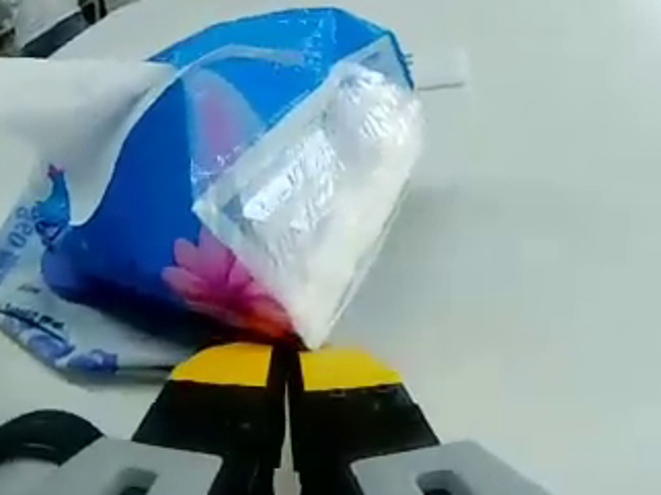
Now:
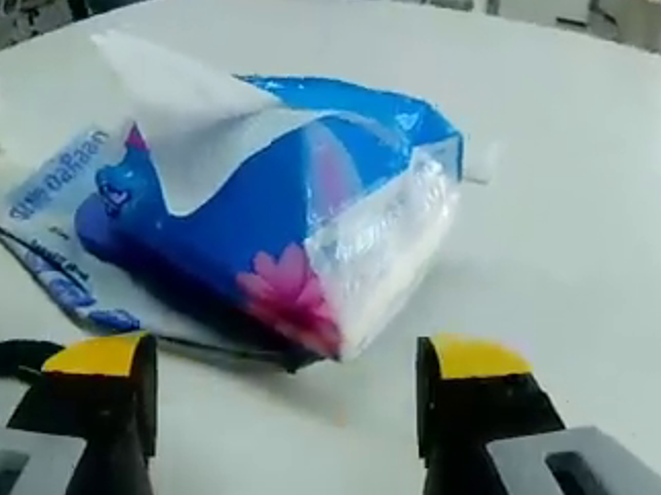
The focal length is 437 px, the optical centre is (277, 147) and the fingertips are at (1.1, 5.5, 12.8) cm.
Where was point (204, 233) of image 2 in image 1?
[122, 237]
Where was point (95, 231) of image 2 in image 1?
[59, 275]
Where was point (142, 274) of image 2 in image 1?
[111, 305]
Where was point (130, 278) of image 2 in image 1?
[101, 312]
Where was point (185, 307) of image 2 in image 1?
[157, 327]
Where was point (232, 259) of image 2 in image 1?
[150, 256]
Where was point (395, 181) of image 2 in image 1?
[305, 105]
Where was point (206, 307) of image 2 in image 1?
[172, 320]
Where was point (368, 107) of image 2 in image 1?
[265, 36]
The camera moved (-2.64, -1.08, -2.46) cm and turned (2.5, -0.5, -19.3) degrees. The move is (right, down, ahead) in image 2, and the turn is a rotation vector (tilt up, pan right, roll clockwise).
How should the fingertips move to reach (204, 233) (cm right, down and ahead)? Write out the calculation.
In image 1: (122, 237)
Lens distortion: small
With the camera's turn undone = (122, 237) rotated by (-2.5, 0.5, 19.3) degrees = (101, 200)
Parallax in x = 101 - 204 = -103 px
Pixels from centre = 101 - 277 = -176 px
Depth = (focal length * move right - pixels from centre * move ahead) / parallax = (437 * (-2.64) - (-176) * (-2.46)) / (-103) = (-1153.68 - 432.96) / (-103) = -1586.64 / (-103) = 15.4 cm
Right of the camera = (x - centre x) * depth / focal length = (204 - 277) * 15.4 / 437 = -2.6 cm
Down from the camera = (y - centre y) * depth / focal length = (233 - 147) * 15.4 / 437 = 3.0 cm
From the fingertips = (right, down, depth) - fingertips = (-2.6, 3.0, 15.4) - (1.1, 5.5, 12.8) = (-3.7, -2.5, 2.6) cm
Between the fingers? no
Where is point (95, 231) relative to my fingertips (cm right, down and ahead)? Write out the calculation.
In image 1: (59, 275)
Lens distortion: too large to triangulate
Estimated depth: about 20.6 cm
Right of the camera: about -9.3 cm
Down from the camera: about 4.3 cm
From the fingertips = (right, down, depth) - fingertips = (-9.3, 4.3, 20.6) - (1.1, 5.5, 12.8) = (-10.4, -1.2, 7.8) cm
Between the fingers? no
